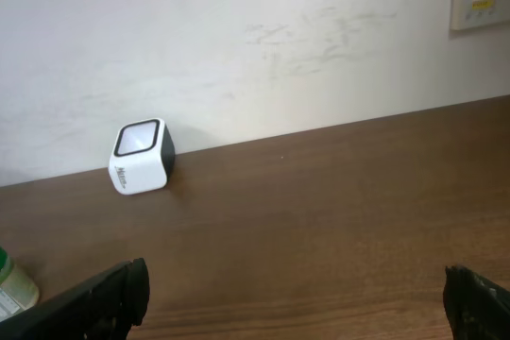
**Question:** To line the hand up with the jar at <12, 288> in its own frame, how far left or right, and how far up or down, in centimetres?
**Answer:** left: 28.2; down: 16.9

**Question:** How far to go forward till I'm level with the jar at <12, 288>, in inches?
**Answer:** 6.2

